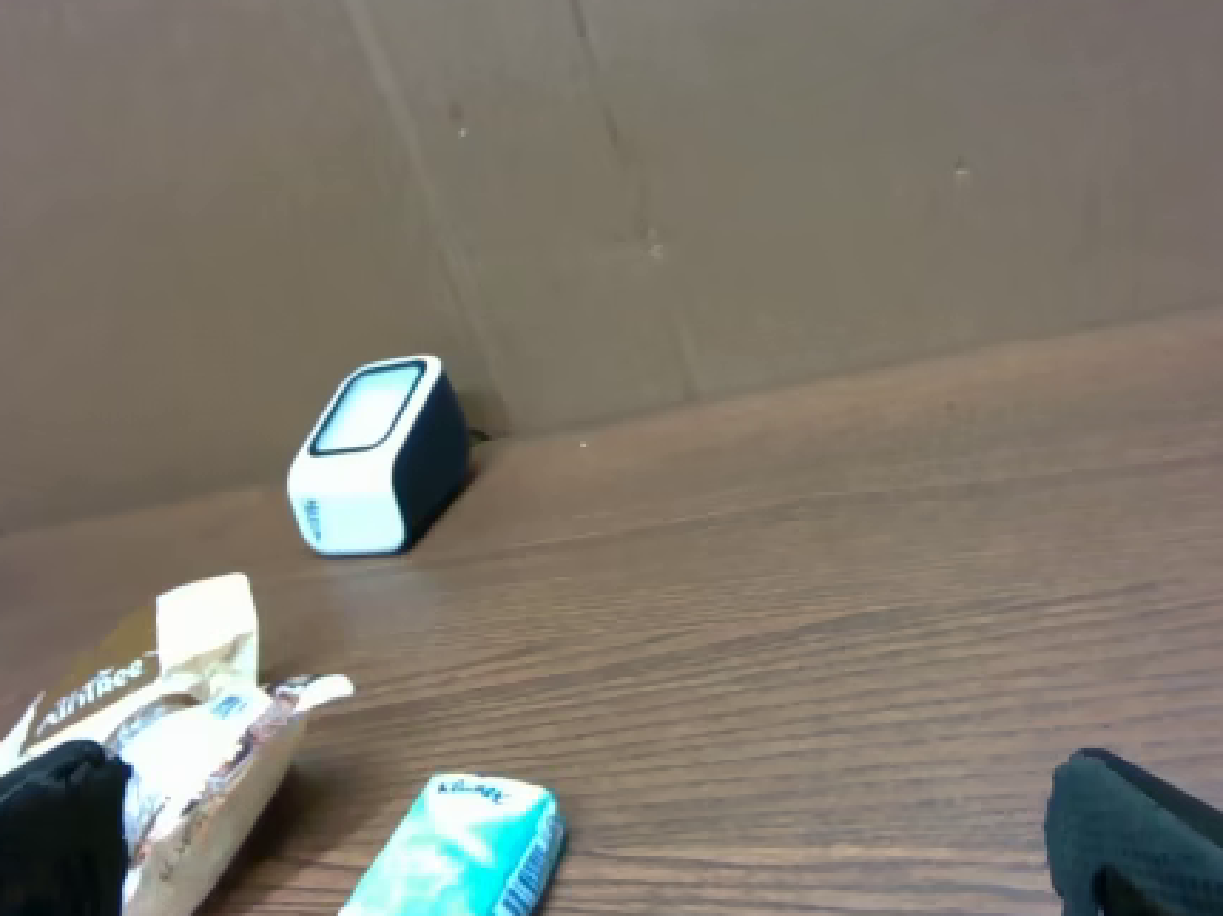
Is the scanner most distant from the left or right edge of the photo?
Answer: Right.
Rejecting the object shown higher in the frame, which of the teal pack or the scanner would be chosen?
Answer: The teal pack.
Is the sign of range_to(the teal pack) minus range_to(the scanner) positive or negative?
Answer: Negative.
Judging sizes from this photo as if everything were the same distance away, would you underestimate or overestimate the size of the teal pack relative to the scanner?
Answer: Overestimate.
Which way must the camera pan, right or left, for the scanner to arrive at the middle of the frame?
Answer: Left.
